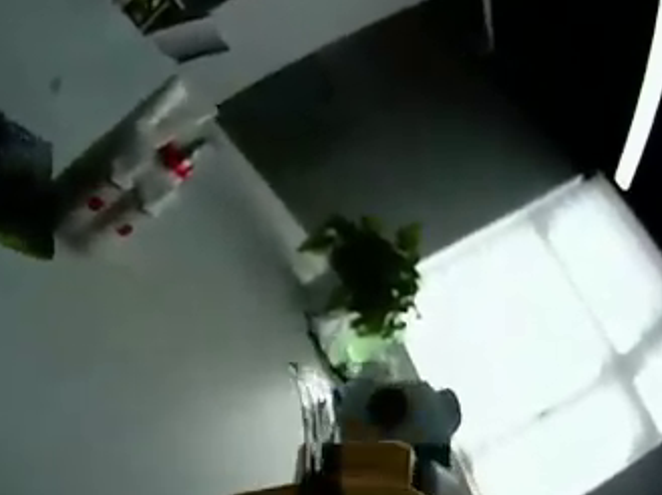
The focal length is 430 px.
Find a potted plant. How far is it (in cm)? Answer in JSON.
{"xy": [375, 280], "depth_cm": 119.7}
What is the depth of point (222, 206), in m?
0.89
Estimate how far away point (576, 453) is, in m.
2.03
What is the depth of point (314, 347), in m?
1.05
